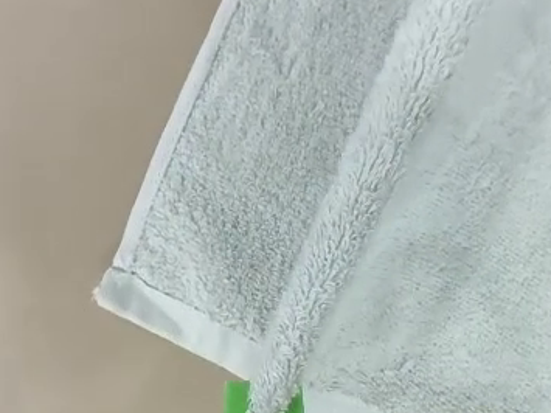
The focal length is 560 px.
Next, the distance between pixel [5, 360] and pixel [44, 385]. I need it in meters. approx. 0.022 m
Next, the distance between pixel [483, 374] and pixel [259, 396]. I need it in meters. approx. 0.102 m
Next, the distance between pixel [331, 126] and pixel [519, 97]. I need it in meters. approx. 0.063 m
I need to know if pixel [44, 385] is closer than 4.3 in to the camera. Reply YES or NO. NO
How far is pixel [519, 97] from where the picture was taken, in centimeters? approx. 16.9 cm
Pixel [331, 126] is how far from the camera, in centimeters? approx. 18.2 cm
